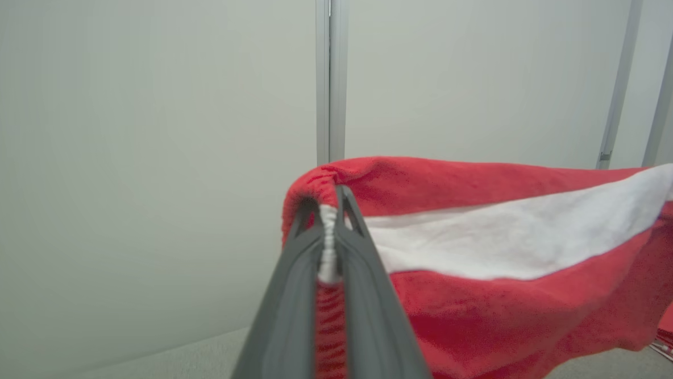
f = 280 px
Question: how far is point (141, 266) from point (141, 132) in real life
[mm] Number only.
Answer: 268

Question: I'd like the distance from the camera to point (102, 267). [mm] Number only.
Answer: 533

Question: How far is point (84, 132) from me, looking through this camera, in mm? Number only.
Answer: 469

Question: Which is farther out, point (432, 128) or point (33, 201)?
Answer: point (432, 128)

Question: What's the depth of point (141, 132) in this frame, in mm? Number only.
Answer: 501

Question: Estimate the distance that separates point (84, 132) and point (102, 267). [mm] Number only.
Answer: 261

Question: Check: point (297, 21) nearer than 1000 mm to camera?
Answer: yes

